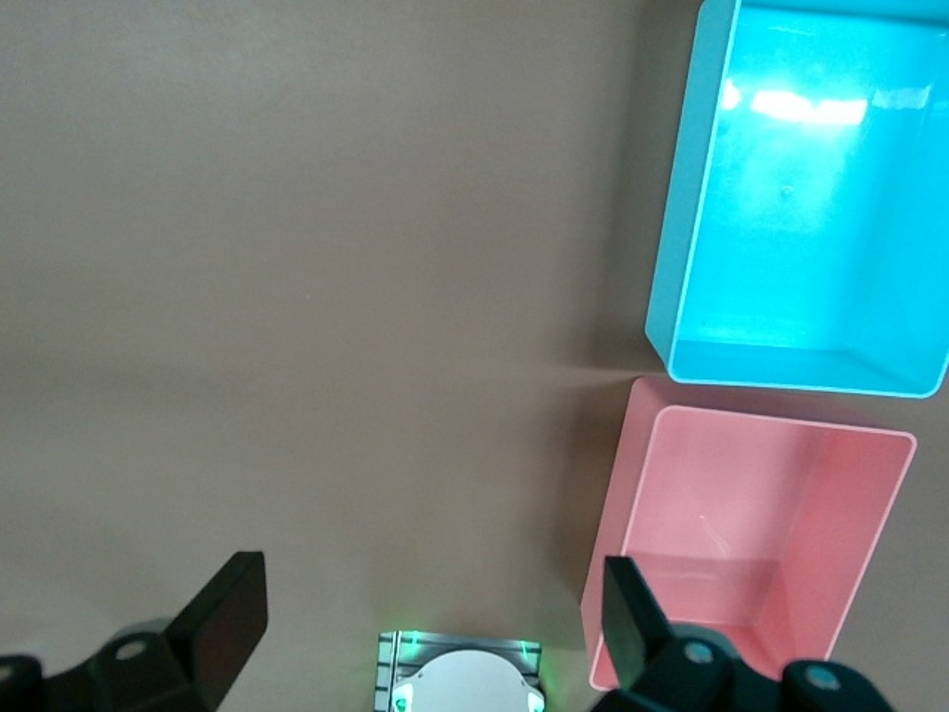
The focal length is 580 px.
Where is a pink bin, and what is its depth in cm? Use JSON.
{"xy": [749, 505], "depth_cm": 60.8}
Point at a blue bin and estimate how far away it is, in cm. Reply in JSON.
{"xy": [802, 266], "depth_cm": 53.6}
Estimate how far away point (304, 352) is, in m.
0.540
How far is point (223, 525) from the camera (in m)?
0.595
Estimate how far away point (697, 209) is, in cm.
43.2
